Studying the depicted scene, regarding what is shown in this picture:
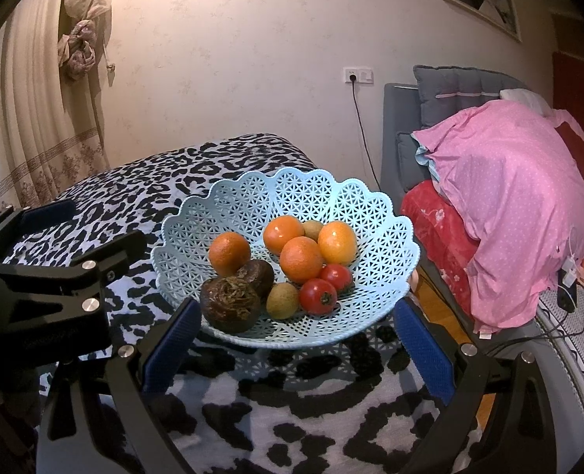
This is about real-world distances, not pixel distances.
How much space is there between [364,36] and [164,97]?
45.87 inches

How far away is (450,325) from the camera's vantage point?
2.776 feet

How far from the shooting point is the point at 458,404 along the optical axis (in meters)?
0.04

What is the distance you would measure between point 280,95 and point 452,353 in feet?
4.34

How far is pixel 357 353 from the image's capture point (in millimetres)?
149

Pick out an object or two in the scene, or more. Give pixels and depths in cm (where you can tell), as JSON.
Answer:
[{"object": "light-blue lattice basket", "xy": [360, 207], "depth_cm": 24.9}, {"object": "curtain", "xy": [43, 93]}, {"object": "grey sofa", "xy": [399, 106], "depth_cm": 111.7}, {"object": "floor", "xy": [447, 310], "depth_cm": 91.1}, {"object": "leopard-print table", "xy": [149, 180], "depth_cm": 43.6}]

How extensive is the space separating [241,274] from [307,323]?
0.214 ft

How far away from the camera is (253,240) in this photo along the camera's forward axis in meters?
0.26

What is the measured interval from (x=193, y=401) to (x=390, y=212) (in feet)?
0.74

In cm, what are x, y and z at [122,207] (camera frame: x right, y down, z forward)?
(-31.2, -5.4, 36.0)

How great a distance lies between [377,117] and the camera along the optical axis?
1237mm

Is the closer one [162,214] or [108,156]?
[162,214]

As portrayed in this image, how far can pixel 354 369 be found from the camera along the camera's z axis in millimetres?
139

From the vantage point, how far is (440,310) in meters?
0.92

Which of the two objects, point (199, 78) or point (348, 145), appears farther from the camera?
point (348, 145)

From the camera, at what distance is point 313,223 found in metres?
0.24

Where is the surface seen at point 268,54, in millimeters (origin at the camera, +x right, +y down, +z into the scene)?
(-124, -946, 981)

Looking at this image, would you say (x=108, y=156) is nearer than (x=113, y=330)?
No
